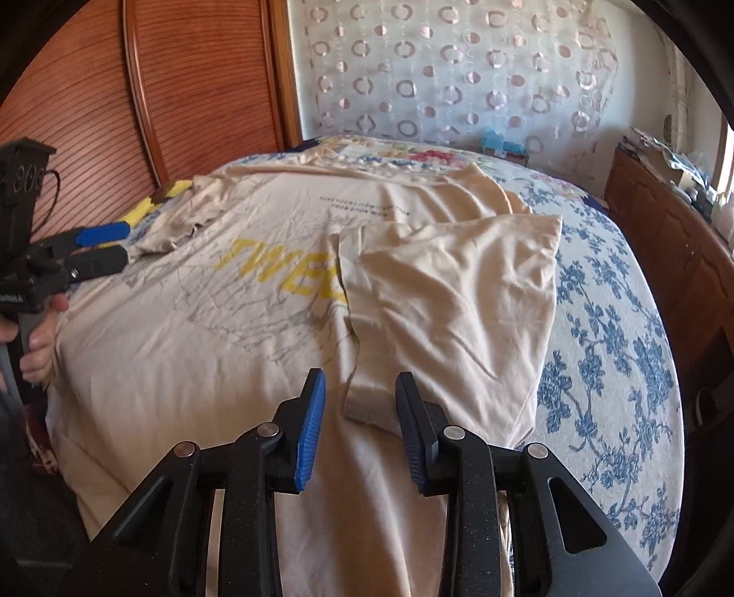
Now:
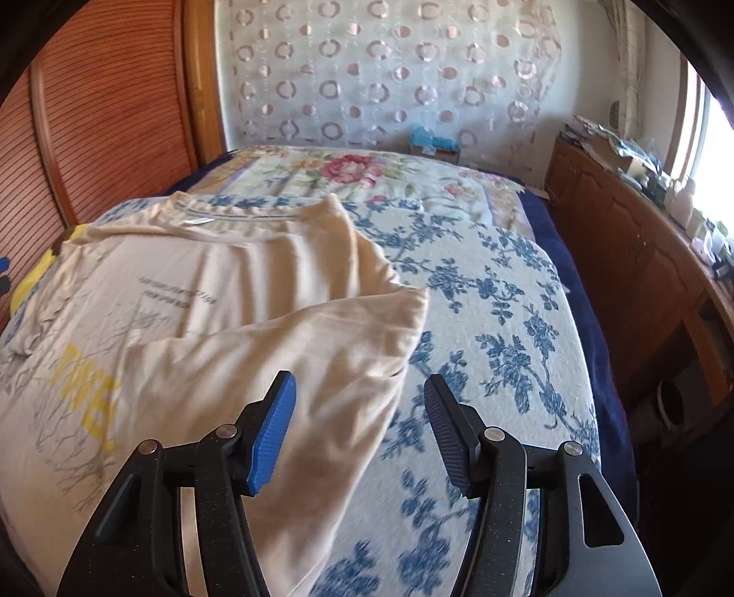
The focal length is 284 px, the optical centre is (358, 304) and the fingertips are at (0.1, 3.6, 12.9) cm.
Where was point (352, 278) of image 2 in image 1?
[510, 210]
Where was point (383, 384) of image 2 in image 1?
[549, 260]
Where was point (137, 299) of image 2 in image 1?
[324, 209]
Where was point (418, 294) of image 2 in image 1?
[555, 220]
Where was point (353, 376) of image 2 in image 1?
[532, 253]
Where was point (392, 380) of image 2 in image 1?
[552, 259]
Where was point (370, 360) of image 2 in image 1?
[538, 248]
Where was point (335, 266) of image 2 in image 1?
[495, 203]
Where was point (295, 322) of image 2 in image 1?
[488, 223]
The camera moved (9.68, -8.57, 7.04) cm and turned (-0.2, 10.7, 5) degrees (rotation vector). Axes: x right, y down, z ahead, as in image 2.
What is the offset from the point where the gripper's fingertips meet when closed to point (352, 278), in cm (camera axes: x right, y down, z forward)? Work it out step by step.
Match in image 1: (510, 210)
Lens distortion: too large to triangulate
Depth ≈ 18.6 cm
Right of the camera = (x - centre x) · depth / focal length = (352 - 358) · 18.6 / 284 = -0.4 cm
Down from the camera = (y - centre y) · depth / focal length = (278 - 304) · 18.6 / 284 = -1.7 cm
Offset = (right, down, depth) - fingertips = (-0.4, -1.7, 18.6) - (0.1, 3.6, 12.9) = (-0.5, -5.3, 5.7) cm
Would the fingertips close on that exact spot? no
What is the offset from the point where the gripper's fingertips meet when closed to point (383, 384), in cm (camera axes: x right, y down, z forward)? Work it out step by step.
Match in image 1: (549, 260)
Lens distortion: too large to triangulate
Depth ≈ 14.0 cm
Right of the camera ≈ 1.3 cm
Down from the camera ≈ 4.1 cm
Offset = (right, down, depth) - fingertips = (1.3, 4.1, 14.0) - (0.1, 3.6, 12.9) = (1.2, 0.5, 1.1) cm
Would the fingertips close on that exact spot? maybe
